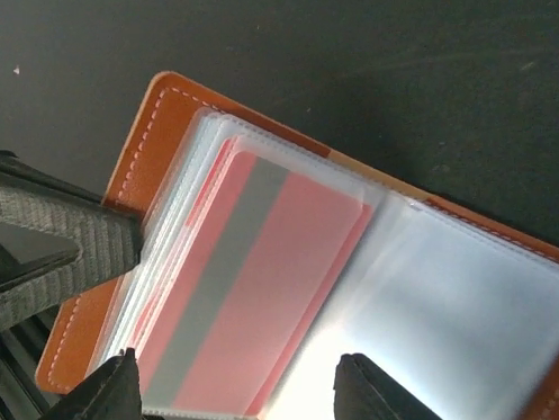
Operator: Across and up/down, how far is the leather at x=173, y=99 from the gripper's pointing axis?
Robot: 1.8 centimetres to the left / 4.9 centimetres up
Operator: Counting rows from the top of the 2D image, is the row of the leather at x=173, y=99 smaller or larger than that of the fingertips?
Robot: smaller
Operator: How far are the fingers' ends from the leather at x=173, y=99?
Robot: 7.6 centimetres
